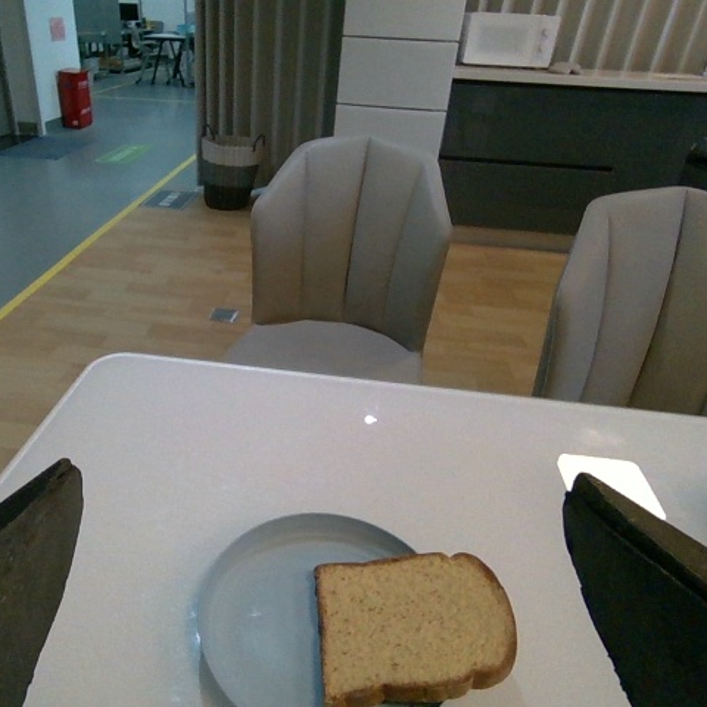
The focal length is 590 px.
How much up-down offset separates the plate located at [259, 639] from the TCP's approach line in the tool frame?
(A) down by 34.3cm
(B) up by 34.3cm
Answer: (A)
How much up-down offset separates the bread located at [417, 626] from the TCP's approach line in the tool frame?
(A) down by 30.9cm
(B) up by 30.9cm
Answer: (A)
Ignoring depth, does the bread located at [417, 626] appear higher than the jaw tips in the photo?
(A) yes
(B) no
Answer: (B)
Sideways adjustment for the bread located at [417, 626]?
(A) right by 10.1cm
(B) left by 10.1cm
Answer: (A)
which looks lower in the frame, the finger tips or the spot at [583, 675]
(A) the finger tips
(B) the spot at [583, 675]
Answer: (B)
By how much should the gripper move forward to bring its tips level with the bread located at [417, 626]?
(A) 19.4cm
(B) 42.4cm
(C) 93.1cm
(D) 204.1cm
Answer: (A)
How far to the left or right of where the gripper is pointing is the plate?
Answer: Left by 1.4cm
